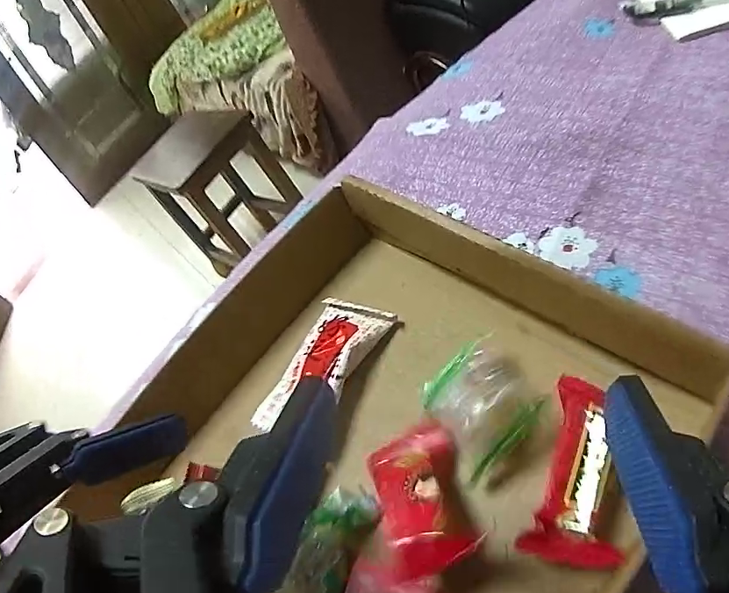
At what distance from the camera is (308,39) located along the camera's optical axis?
1.183m

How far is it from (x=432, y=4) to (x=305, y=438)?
1187 mm

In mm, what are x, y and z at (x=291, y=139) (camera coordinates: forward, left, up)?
(1668, 244, 492)

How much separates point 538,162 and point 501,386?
13.0cm

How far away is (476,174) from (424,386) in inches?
4.76

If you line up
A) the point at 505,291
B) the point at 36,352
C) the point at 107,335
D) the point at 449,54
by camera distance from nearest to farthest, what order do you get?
the point at 505,291 < the point at 449,54 < the point at 107,335 < the point at 36,352

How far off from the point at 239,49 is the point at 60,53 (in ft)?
5.006

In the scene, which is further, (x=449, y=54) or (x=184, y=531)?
(x=449, y=54)

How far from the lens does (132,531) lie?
81 millimetres

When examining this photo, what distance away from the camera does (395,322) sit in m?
0.246

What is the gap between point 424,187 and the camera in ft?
0.945

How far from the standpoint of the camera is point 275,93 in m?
1.485

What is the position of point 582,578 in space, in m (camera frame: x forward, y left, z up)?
(0.149, -0.066, -0.095)

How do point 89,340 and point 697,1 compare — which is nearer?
point 697,1

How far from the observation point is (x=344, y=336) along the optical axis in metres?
0.237

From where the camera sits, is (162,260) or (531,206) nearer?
(531,206)

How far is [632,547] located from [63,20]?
3.163 metres

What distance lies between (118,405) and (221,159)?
1.003 metres

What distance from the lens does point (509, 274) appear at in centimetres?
20.2

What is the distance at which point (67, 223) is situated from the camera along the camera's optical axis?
2.823 m

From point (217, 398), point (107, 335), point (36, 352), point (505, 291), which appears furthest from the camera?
point (36, 352)

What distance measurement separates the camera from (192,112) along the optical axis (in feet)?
4.645

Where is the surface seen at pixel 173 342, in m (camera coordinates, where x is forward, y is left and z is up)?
(0.325, 0.121, -0.030)
